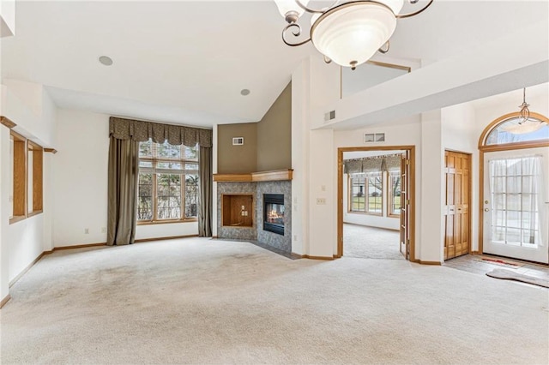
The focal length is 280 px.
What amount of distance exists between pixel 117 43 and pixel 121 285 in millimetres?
3504

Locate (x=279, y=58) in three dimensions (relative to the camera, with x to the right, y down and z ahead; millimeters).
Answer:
(85, -2223, 5047)

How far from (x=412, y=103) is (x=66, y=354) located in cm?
429

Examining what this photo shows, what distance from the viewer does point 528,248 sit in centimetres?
502

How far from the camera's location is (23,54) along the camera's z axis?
417 centimetres

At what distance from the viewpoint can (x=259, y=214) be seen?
6.83 m

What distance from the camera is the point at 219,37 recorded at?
14.4 ft

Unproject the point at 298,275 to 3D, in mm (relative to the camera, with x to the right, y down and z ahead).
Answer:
(361, 1374, 4156)

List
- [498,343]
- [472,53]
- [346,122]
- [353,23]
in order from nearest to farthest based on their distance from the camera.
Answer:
[353,23] < [498,343] < [472,53] < [346,122]

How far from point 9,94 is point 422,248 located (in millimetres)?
6208

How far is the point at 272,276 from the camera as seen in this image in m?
4.11

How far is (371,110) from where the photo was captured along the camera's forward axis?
3900 mm

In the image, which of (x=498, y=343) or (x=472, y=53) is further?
(x=472, y=53)

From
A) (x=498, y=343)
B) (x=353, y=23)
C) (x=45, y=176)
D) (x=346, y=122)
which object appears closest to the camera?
(x=353, y=23)

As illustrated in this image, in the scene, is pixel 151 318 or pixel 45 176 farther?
pixel 45 176

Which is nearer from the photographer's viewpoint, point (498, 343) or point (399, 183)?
point (498, 343)

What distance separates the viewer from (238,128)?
720 centimetres

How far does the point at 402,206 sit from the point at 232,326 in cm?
427

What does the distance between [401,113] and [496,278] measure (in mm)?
2762

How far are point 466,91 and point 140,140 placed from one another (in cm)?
634

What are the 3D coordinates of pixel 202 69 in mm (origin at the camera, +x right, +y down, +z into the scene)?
(-1281, -2018, 5035)

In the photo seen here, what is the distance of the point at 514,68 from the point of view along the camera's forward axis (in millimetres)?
2545

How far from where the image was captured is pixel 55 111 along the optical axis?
5707mm
